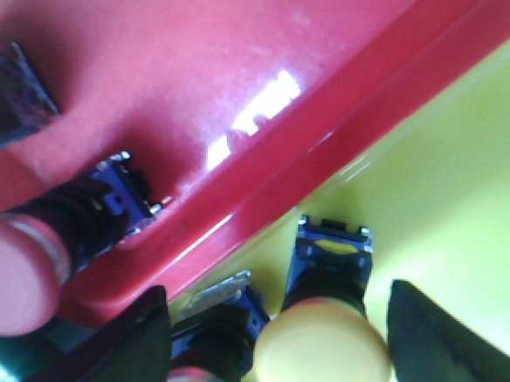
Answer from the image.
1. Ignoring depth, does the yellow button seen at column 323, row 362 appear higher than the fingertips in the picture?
no
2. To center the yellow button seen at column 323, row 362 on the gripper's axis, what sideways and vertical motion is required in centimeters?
right by 1.0cm; down by 1.2cm
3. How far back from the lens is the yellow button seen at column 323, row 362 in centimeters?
11.7cm
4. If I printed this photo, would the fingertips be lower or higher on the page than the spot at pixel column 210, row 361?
higher
